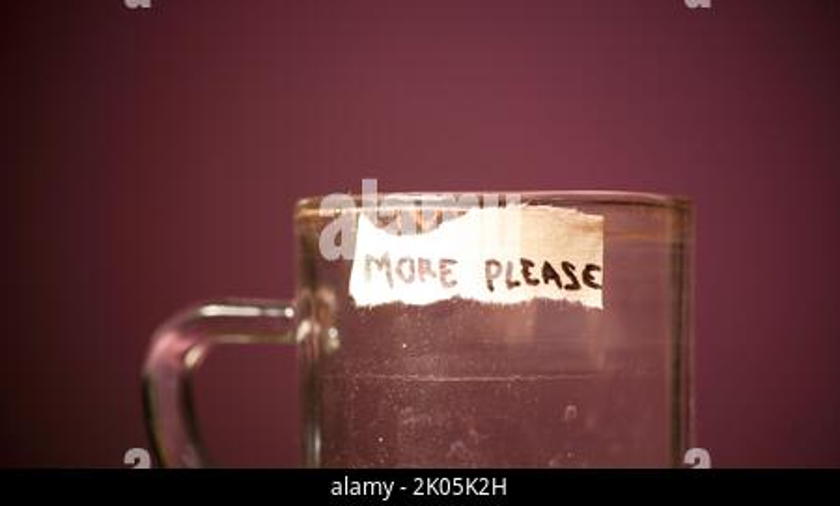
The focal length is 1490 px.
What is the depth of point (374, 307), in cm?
30.1
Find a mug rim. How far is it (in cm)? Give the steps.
Position in the image: (523, 195)
Edge pixels: (295, 206), (687, 198)
Size in pixels = √((687 − 295)² + (206 − 198)²) = 392 px
Actual size ≈ 8.2 cm
Distance = focal length × actual size ÷ size in pixels = 1490 × 8.2 ÷ 392 = 31.2 cm
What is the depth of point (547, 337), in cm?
29.5
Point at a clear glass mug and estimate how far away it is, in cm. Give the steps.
Position in the image: (469, 346)
Edge pixels: (144, 372), (689, 323)
Size in pixels = √((689 − 144)² + (372 − 323)²) = 547 px
Actual size ≈ 11.0 cm
Distance = focal length × actual size ÷ size in pixels = 1490 × 11.0 ÷ 547 = 30.0 cm
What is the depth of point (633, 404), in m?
0.302
